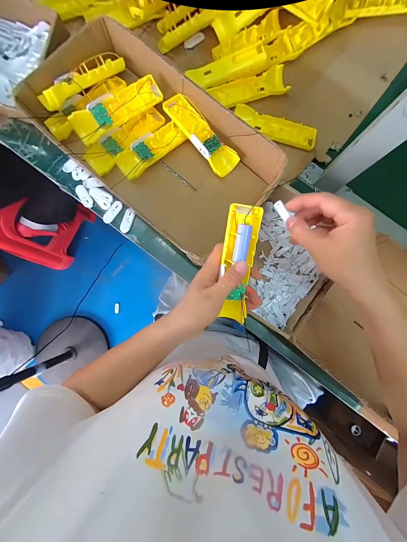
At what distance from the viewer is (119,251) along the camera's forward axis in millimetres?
1091

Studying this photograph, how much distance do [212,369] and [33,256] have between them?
1.14m

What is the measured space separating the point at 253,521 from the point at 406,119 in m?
0.41

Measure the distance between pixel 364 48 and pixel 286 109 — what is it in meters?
0.21

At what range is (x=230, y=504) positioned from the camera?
15.7 centimetres

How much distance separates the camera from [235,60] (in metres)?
0.41

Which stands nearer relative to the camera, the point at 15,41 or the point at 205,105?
the point at 205,105

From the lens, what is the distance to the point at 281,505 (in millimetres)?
174

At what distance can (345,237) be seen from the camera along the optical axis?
24.2cm

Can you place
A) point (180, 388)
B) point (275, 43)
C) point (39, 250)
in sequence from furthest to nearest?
point (39, 250) > point (275, 43) > point (180, 388)

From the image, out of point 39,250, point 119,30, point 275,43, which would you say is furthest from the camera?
point 39,250

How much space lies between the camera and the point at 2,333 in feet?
3.34

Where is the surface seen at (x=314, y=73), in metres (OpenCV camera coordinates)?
(0.232, -0.414, 0.455)

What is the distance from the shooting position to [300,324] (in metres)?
0.35

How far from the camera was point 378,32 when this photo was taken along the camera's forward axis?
1.482ft

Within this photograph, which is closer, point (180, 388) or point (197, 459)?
point (197, 459)

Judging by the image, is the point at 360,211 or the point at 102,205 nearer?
the point at 360,211

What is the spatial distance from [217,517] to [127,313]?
3.691ft

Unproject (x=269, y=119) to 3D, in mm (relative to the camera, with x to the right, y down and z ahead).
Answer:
(125, -289, 415)

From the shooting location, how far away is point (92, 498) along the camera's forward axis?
138mm

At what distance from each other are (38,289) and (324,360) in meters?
1.39

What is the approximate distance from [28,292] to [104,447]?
1347mm

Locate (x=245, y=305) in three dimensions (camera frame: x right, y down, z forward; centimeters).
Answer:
(5.9, 4.9, 30.9)
